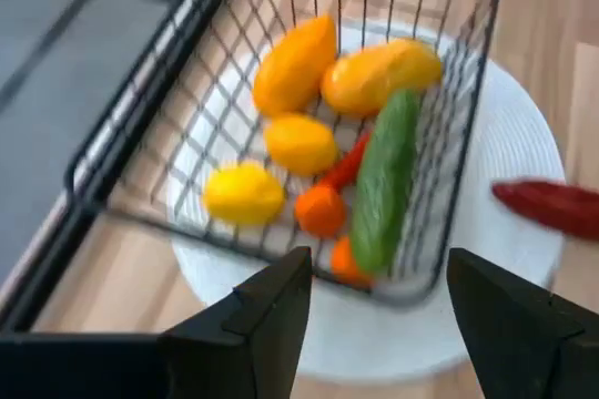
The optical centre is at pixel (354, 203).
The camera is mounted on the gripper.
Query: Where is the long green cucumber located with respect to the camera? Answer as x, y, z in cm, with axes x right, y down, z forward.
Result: (2.3, -1.4, 27.0)
